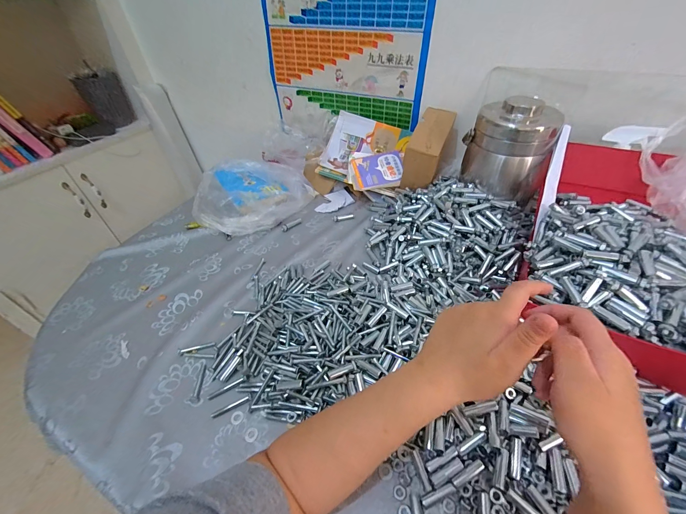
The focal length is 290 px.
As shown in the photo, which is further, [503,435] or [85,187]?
[85,187]

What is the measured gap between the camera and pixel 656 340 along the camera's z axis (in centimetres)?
35.6

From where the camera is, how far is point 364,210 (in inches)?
28.46

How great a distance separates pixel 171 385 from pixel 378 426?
0.334 meters

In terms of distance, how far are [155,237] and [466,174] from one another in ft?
2.374

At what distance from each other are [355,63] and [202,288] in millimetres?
683

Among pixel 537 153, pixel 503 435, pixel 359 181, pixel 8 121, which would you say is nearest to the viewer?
pixel 503 435

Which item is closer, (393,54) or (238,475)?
(238,475)

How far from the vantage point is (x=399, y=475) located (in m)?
0.333

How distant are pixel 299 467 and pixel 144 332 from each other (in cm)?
38.0

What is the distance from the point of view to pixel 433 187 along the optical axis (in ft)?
2.188

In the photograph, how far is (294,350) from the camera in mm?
438

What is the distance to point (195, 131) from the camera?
1.316 metres

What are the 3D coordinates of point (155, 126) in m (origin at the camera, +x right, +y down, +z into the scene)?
(-0.767, -0.535, 1.194)

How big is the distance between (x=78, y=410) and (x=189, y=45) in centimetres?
121.5

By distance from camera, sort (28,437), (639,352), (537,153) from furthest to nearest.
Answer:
1. (28,437)
2. (537,153)
3. (639,352)

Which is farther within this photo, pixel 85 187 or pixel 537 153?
pixel 85 187

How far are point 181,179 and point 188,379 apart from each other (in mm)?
1171

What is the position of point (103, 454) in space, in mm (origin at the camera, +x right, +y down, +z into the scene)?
(-302, 250, 368)

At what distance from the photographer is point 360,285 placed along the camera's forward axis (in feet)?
1.728

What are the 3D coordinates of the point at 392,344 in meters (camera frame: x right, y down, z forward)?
(0.073, 0.128, 0.427)

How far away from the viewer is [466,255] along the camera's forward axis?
0.548 m

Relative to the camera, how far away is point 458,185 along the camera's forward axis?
618 millimetres
